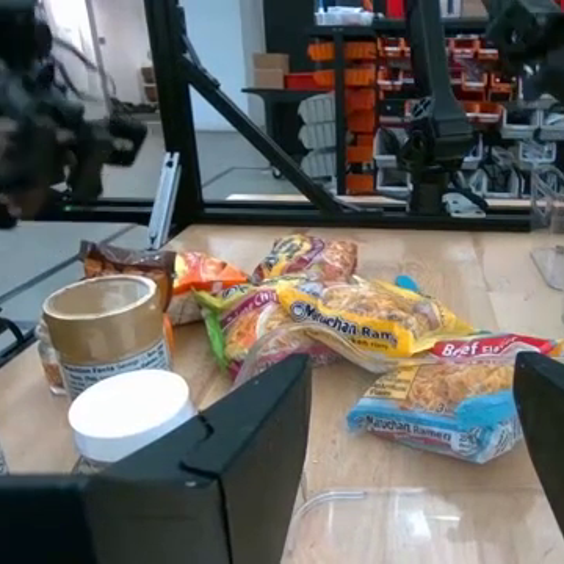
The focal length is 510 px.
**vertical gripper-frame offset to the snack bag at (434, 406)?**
Down: 5.1 inches.

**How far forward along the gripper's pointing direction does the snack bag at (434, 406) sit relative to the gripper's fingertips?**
7.1 inches.

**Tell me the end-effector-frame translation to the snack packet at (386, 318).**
Right: 0.3 inches, down: 4.0 inches, forward: 9.8 inches.

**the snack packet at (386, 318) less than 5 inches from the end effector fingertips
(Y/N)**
N.

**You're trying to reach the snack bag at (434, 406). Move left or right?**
Right.

